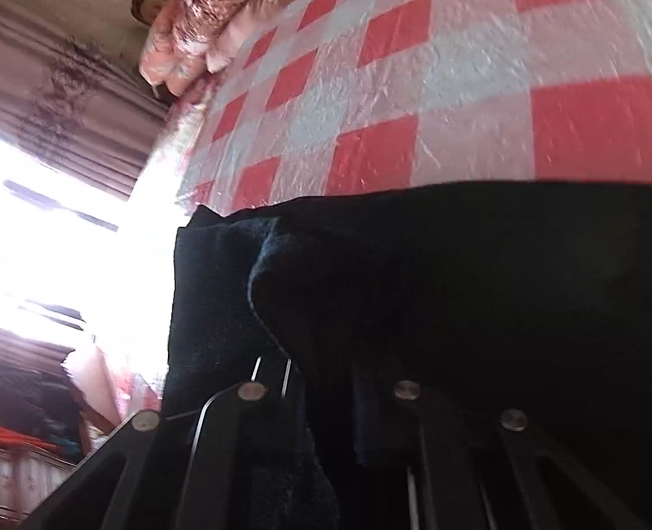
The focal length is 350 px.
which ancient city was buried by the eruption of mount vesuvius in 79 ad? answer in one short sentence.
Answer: pompeii was buried when mount vesuvius erupted in 79 ad.
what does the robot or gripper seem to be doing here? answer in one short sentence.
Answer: it seems to be handling or folding a piece of dark fabric.
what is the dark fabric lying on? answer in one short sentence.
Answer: the dark fabric is on a table with a checkered covering.
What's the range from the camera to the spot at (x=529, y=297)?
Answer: 9.8 cm
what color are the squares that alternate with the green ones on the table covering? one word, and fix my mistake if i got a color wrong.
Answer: red
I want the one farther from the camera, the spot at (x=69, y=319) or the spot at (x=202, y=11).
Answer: the spot at (x=69, y=319)
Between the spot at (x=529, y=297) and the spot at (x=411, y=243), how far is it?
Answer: 5.0 cm
